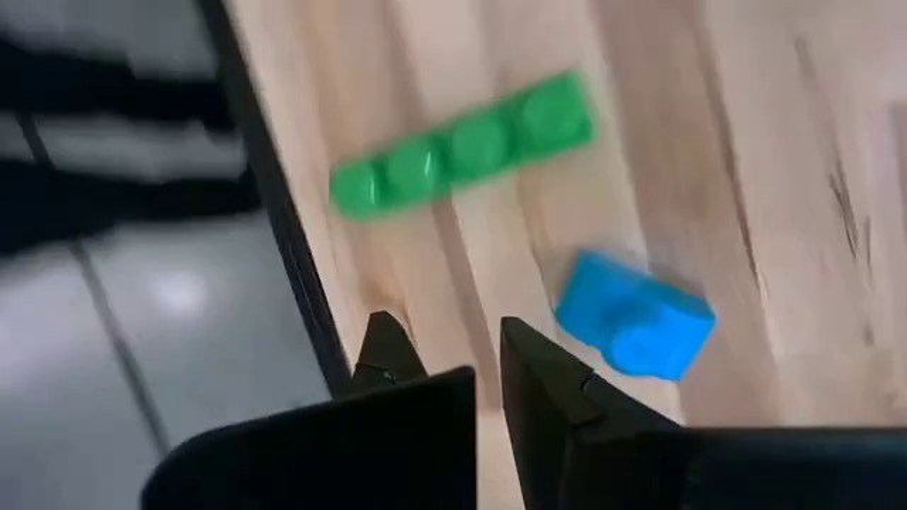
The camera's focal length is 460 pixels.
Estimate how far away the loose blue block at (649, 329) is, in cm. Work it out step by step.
Actual span ≈ 6.4 cm
Edge pixels: (562, 289), (699, 352)
Span in pixels = sqrt((699 - 562)^2 + (352 - 289)^2) = 151 px
Depth = focal length * actual span / span in pixels = 460 * 6.4 / 151 = 19.5 cm
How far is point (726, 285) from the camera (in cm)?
21.2
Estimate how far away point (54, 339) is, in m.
1.605
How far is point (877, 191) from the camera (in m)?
0.187
